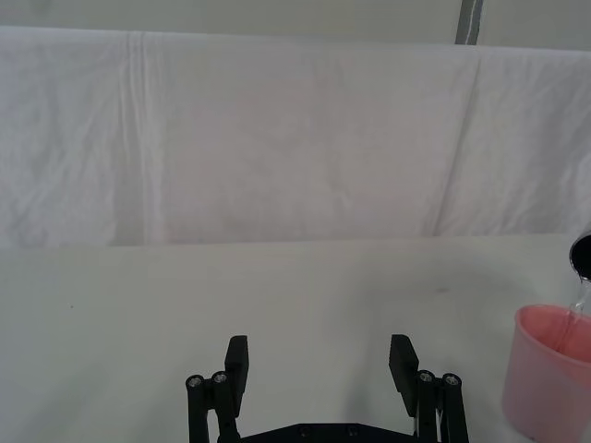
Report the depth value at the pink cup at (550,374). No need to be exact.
0.25 meters.
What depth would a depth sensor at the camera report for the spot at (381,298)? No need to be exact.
0.45 meters.
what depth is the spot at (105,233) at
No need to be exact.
0.59 meters.
